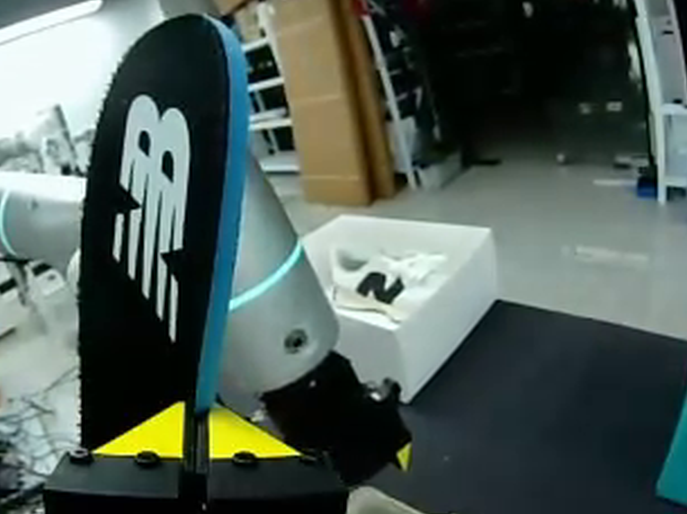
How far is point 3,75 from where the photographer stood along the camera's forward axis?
11.532ft

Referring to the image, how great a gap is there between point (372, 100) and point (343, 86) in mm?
265

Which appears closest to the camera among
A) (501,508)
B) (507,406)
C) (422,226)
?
(501,508)

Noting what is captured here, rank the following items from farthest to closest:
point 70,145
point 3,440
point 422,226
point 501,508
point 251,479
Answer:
point 3,440 > point 70,145 > point 422,226 > point 501,508 > point 251,479

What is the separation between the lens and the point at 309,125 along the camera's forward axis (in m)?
3.857

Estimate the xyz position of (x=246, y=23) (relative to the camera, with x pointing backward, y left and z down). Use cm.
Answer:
(-447.8, 89.2, -242.5)

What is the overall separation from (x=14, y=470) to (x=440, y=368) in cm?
185.8

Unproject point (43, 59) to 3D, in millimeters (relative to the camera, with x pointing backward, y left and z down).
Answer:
(-3776, 2880, -2016)

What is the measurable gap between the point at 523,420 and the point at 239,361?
0.472m

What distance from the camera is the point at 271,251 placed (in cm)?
29.6

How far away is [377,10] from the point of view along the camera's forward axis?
10.770 ft

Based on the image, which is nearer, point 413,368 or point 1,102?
point 413,368

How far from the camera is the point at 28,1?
3.487 meters

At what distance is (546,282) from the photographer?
225.4cm

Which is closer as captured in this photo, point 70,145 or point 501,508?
point 501,508

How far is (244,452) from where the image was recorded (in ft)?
0.298

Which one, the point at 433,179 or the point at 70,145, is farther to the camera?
the point at 433,179

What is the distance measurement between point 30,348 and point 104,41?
3287 mm

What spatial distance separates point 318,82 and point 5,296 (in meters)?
3.107

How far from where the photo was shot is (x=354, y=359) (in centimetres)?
74.2

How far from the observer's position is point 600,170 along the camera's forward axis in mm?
3202

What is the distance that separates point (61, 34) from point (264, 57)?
2.150 metres

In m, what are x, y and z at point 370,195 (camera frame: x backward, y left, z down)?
(-3.820, -0.225, -0.489)
